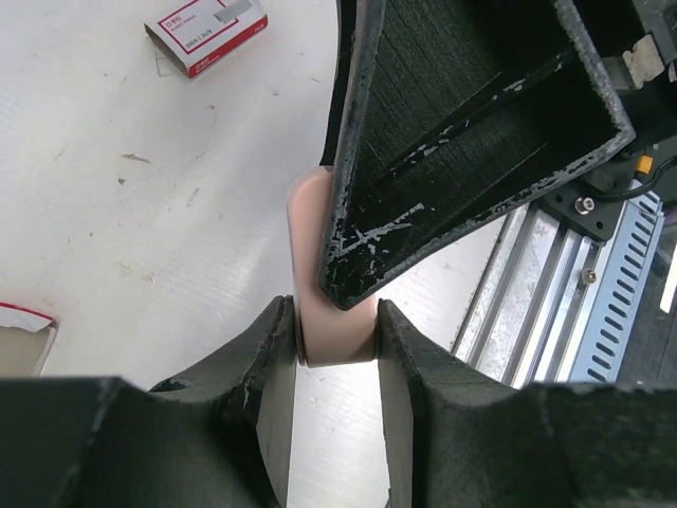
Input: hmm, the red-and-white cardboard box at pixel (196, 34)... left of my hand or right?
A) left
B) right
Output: A
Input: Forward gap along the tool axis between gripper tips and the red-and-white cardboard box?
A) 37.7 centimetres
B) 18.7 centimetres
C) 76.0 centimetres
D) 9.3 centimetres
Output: B
